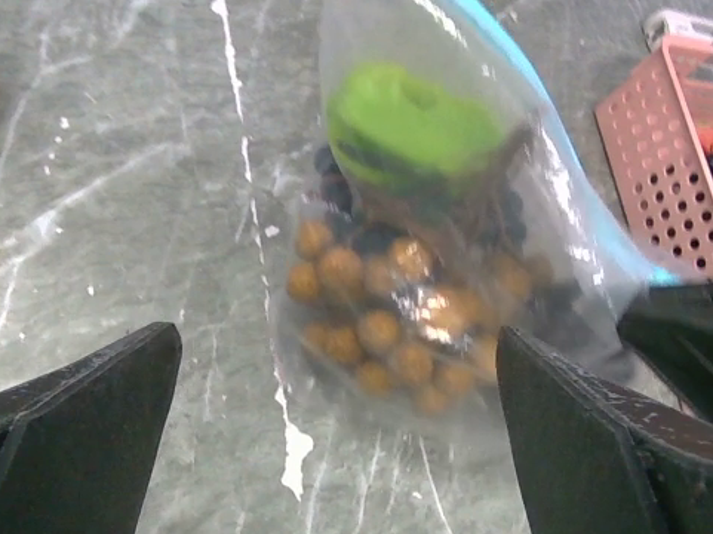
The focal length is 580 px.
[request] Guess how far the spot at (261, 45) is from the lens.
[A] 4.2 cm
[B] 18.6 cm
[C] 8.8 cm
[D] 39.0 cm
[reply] [D] 39.0 cm
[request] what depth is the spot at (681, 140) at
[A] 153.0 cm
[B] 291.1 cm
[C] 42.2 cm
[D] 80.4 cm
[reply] [C] 42.2 cm
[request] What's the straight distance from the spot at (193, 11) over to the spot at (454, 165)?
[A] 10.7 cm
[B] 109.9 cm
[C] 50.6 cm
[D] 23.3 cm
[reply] [D] 23.3 cm
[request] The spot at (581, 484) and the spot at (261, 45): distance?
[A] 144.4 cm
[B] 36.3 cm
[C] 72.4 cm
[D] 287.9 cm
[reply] [B] 36.3 cm
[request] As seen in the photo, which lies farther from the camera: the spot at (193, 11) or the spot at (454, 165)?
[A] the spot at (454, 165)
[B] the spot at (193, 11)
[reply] [B] the spot at (193, 11)
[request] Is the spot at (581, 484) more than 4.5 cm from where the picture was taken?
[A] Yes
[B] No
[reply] [A] Yes
